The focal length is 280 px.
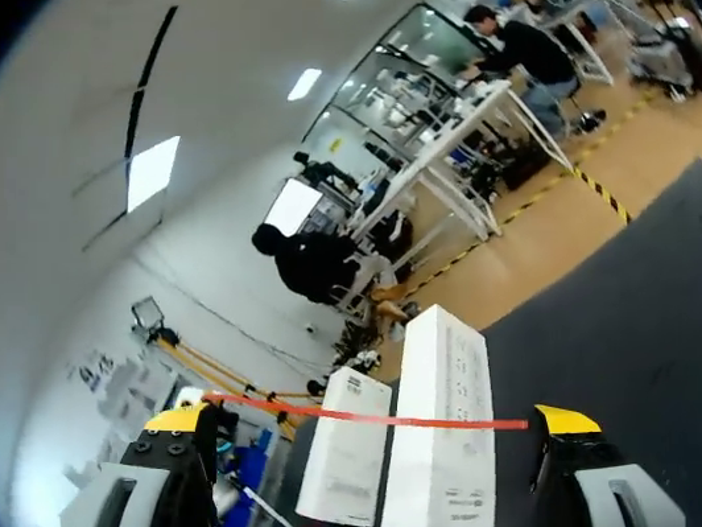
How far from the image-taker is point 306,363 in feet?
9.180

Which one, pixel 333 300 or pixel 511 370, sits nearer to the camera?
pixel 511 370

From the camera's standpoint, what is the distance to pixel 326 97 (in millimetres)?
5434

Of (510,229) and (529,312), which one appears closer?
(529,312)

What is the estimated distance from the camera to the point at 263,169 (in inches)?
178.69

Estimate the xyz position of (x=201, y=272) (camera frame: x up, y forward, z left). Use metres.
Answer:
(-0.067, 2.772, 1.664)

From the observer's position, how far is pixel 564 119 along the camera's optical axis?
1.547 meters

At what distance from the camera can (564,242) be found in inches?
46.04

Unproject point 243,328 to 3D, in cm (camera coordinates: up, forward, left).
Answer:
(-64.2, 266.8, 111.9)

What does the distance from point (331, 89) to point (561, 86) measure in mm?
5219

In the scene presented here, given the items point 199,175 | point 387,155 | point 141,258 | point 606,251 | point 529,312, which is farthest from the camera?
point 387,155

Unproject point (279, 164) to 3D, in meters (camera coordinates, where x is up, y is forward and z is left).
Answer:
(1.874, 4.905, 1.365)

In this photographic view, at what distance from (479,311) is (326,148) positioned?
5281mm

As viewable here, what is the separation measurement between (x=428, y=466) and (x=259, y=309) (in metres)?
2.941

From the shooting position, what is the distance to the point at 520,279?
4.419ft

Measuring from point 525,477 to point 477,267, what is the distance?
1767mm

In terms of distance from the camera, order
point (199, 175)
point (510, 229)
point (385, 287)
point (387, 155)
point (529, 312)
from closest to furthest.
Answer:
point (529, 312), point (510, 229), point (385, 287), point (199, 175), point (387, 155)

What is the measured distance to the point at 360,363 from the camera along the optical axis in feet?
7.393

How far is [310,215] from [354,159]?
365.1 cm

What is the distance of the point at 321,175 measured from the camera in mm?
3256

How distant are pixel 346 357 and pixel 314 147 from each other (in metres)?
4.745

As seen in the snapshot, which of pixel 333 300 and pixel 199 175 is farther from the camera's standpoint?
pixel 199 175

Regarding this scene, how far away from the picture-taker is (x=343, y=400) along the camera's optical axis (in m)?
0.430
